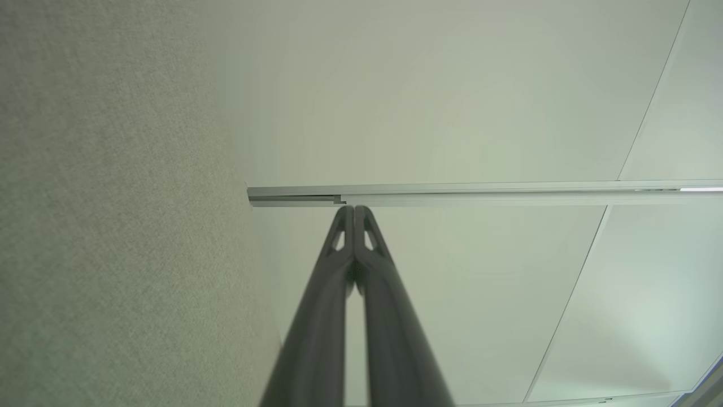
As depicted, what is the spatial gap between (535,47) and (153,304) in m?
0.78

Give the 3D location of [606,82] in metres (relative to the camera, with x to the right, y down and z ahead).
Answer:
(0.572, -0.259, 0.625)

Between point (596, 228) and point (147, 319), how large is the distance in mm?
1046

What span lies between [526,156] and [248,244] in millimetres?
682

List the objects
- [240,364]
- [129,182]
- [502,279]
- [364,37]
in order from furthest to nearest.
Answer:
[502,279] → [364,37] → [240,364] → [129,182]

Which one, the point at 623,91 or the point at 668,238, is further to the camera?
the point at 668,238

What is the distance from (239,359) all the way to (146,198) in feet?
0.81

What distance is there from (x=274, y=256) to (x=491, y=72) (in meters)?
0.75

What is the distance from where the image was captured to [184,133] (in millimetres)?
256

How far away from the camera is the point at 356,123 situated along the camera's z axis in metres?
0.66

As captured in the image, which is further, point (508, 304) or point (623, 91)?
point (508, 304)

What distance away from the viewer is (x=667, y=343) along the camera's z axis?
97.0cm

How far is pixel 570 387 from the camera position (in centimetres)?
107.3

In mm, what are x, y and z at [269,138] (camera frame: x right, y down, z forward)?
(-222, -133, 672)

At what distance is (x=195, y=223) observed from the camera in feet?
0.87

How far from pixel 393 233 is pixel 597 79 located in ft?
2.04

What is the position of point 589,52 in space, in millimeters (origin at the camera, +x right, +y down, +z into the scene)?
(508, -314, 597)

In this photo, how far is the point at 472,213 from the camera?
0.78m

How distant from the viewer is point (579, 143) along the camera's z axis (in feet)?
2.27

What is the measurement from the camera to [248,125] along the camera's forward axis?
656mm

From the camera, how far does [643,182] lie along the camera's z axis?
72.0cm

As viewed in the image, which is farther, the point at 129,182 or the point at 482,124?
the point at 482,124

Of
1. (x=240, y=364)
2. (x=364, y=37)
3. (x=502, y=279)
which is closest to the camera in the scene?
(x=240, y=364)
